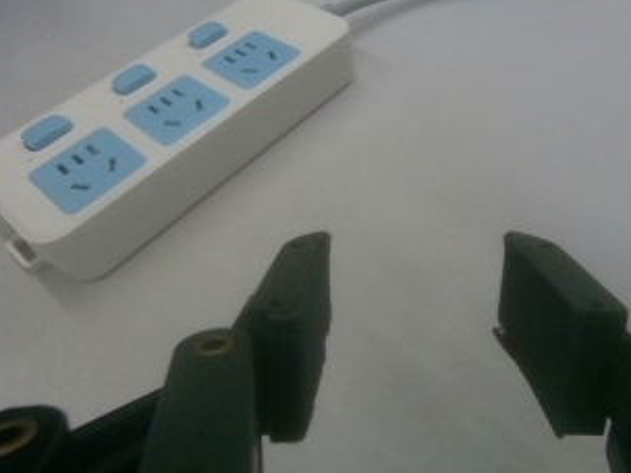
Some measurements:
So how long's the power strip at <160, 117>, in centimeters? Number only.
15.9

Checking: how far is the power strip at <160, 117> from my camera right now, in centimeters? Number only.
18.5

